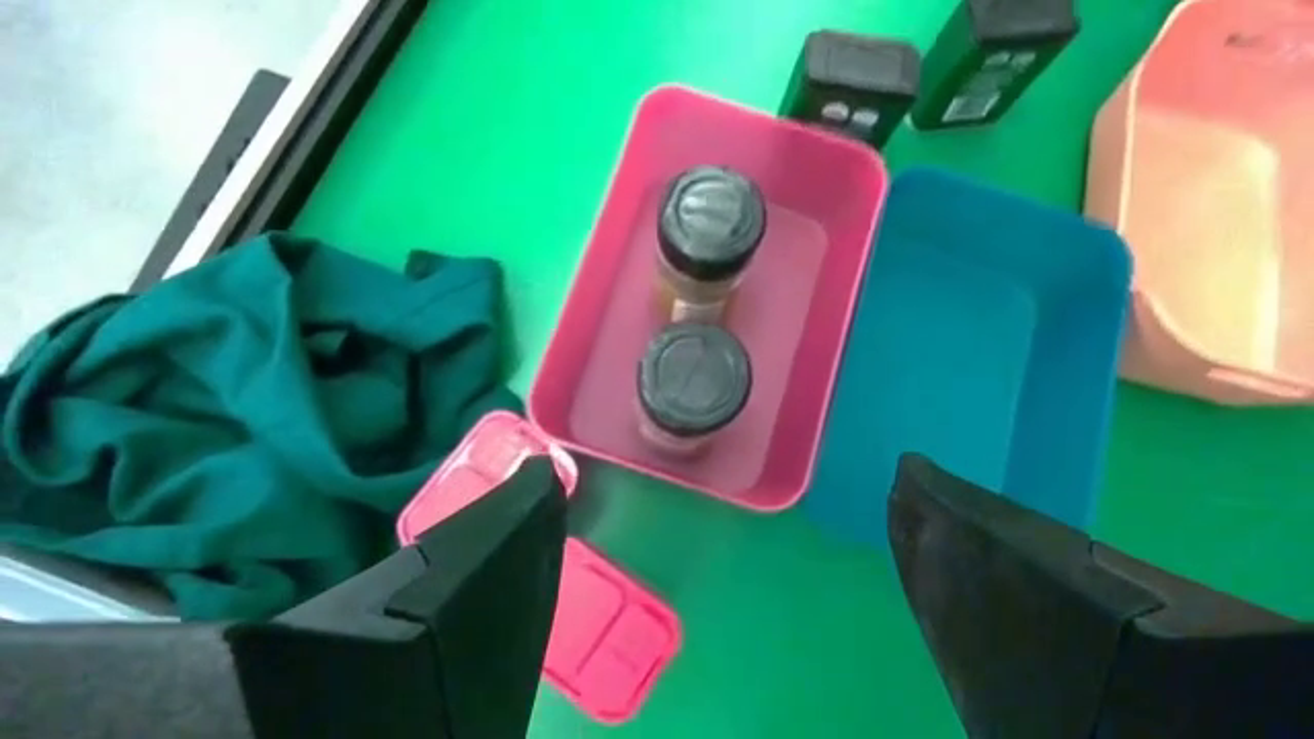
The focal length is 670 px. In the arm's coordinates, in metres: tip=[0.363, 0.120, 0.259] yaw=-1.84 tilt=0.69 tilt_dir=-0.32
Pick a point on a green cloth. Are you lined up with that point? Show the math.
Green cloth: pixel (239, 407)
Going straight down, the gripper lands at: (664, 575)
Gap right in the picture: about -0.178 m
Gap up in the picture: about 0.060 m
Picture right, in the arm's axes = (cos(yaw), sin(yaw)) = (cos(-1.84), sin(-1.84)) = (-0.266, -0.964)
Picture up, in the arm's axes = (-sin(yaw), cos(yaw)) = (0.964, -0.266)
Move = gap right * picture right + gap up * picture up = -0.178 * (-0.266, -0.964) + 0.060 * (0.964, -0.266) = (0.105, 0.156) m
New position = tip + move = (0.363, 0.120) + (0.105, 0.156) = (0.468, 0.276) m
Length of the move = sqrt(0.105^2 + 0.156^2) = 0.188 m
Lined up (within 0.02 m)? 0.188 >= 0.02, so no
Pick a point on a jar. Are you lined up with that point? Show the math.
Jar: pixel (713, 206)
Going straight down, the gripper lands at: (664, 575)
Gap right in the picture: about 0.015 m
Gap up in the picture: about 0.137 m
Picture right, in the arm's axes = (cos(yaw), sin(yaw)) = (cos(-1.84), sin(-1.84)) = (-0.266, -0.964)
Picture up, in the arm's axes = (-sin(yaw), cos(yaw)) = (0.964, -0.266)
Move = gap right * picture right + gap up * picture up = 0.015 * (-0.266, -0.964) + 0.137 * (0.964, -0.266) = (0.128, -0.051) m
New position = tip + move = (0.363, 0.120) + (0.128, -0.051) = (0.491, 0.069) m
Length of the move = sqrt(0.128^2 + (-0.051)^2) = 0.138 m
Lined up (within 0.02 m)? 0.138 >= 0.02, so no
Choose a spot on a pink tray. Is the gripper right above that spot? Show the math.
Pink tray: pixel (818, 173)
Going straight down, the gripper lands at: (664, 575)
Gap right in the picture: about 0.079 m
Gap up in the picture: about 0.200 m
Picture right, in the arm's axes = (cos(yaw), sin(yaw)) = (cos(-1.84), sin(-1.84)) = (-0.266, -0.964)
Picture up, in the arm's axes = (-sin(yaw), cos(yaw)) = (0.964, -0.266)
Move = gap right * picture right + gap up * picture up = 0.079 * (-0.266, -0.964) + 0.200 * (0.964, -0.266) = (0.172, -0.129) m
New position = tip + move = (0.363, 0.120) + (0.172, -0.129) = (0.535, -0.009) m
Length of the move = sqrt(0.172^2 + (-0.129)^2) = 0.215 m
Lined up (within 0.02 m)? 0.215 >= 0.02, so no
